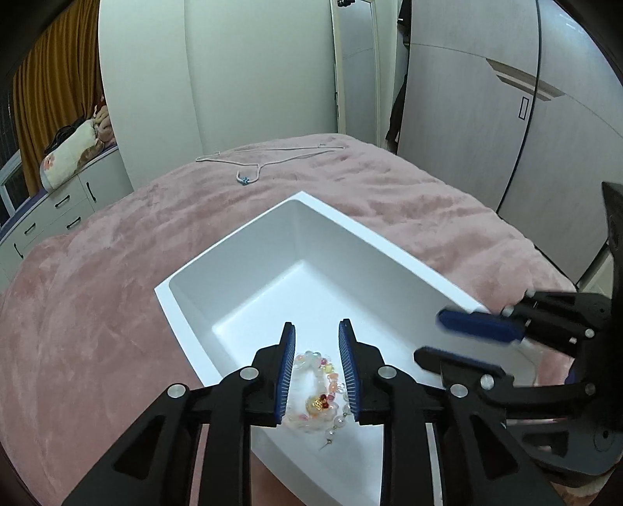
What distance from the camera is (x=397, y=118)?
4.745 ft

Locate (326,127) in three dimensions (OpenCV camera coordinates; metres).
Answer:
(0.080, -0.878, 1.299)

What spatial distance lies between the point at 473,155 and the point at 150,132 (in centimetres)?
175.0

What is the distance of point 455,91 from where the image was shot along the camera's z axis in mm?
966

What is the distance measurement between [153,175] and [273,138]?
2.176 ft

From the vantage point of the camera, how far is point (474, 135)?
40.89 inches

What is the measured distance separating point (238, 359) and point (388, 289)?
170 mm

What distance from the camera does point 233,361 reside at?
232 millimetres

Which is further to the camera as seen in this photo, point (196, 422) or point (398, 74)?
point (398, 74)

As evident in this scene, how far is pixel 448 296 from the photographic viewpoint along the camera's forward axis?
159mm

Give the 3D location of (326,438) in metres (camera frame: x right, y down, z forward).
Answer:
(0.012, 0.158, 0.181)

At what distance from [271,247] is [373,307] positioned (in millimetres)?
131

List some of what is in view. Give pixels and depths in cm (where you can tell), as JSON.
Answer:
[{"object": "thin chain necklace", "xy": [249, 177]}, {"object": "pastel bead bracelet", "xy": [319, 394]}, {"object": "pink bedspread", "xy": [97, 280]}, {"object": "white box", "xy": [241, 238], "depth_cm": 22.9}]

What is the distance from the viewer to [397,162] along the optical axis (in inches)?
19.25

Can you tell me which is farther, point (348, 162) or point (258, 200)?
point (348, 162)

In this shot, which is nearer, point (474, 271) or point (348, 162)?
point (474, 271)

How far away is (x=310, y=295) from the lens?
28.8cm

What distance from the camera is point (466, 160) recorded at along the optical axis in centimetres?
118.4
